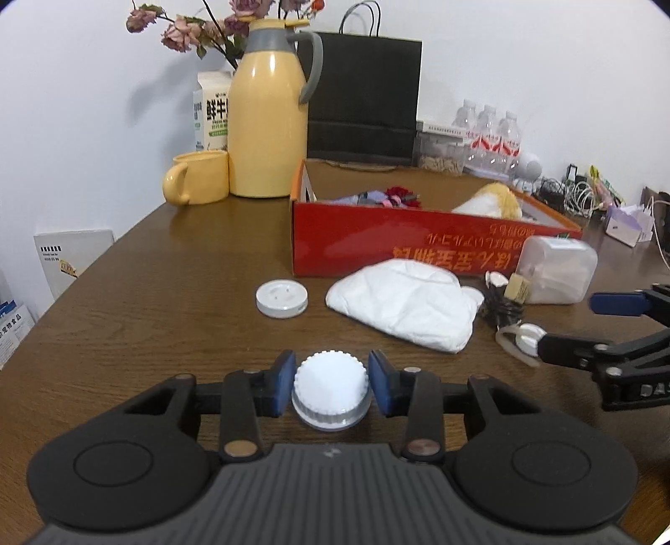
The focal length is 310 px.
Q: Nearer to camera: the spot at (225, 51), or the spot at (341, 297)? Reply in plain English.
A: The spot at (341, 297) is nearer the lens.
Q: Compute the depth of the spot at (356, 16) in camera coordinates. Answer in cm. Reply in plain English.
A: 53.2 cm, roughly.
Q: Work out how far the spot at (347, 414) is from the camera's viewpoint. Answer in cm. Reply in plain English.
A: Looks like 12.7 cm.
Q: How far from the camera would you say the spot at (590, 363) is? Answer in cm. Reply in plain English.
A: 12.6 cm.
Q: What distance separates the spot at (233, 93) from the camera? Answer in cm. Reply in plain English.
A: 41.9 cm or so.
Q: Where along the depth axis is the spot at (433, 348), counting from the camera? Answer in cm. Reply in plain English.
A: The spot at (433, 348) sits about 20.6 cm away.
